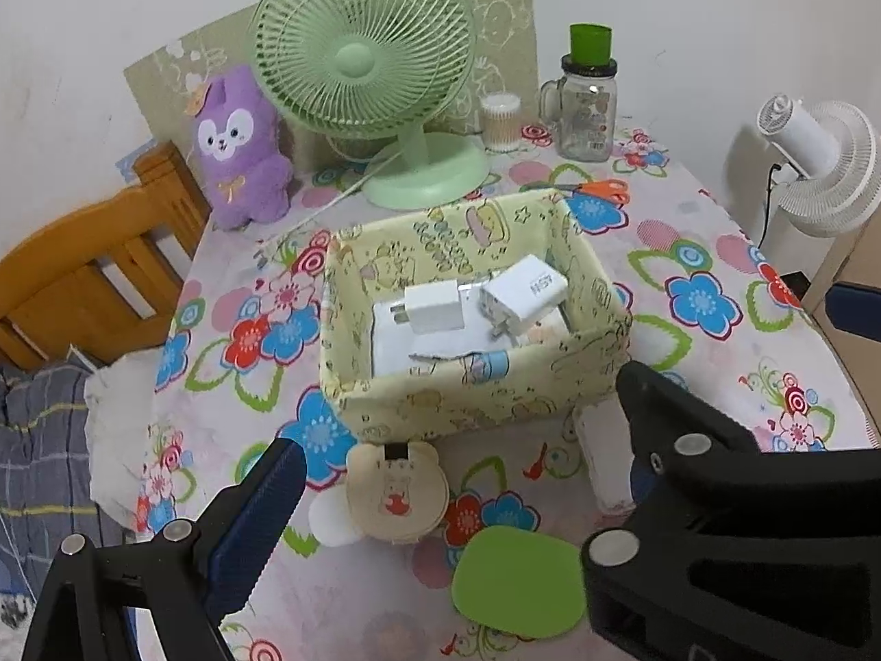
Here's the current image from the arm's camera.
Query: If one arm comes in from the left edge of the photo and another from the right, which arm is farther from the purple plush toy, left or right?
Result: right
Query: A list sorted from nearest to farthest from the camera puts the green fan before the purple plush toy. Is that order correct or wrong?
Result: correct
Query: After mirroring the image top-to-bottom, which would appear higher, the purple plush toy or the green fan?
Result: the purple plush toy
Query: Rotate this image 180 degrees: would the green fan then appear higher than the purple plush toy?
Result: no
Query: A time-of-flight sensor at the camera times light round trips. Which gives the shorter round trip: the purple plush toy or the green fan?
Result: the green fan
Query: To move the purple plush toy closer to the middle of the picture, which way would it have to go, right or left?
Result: right
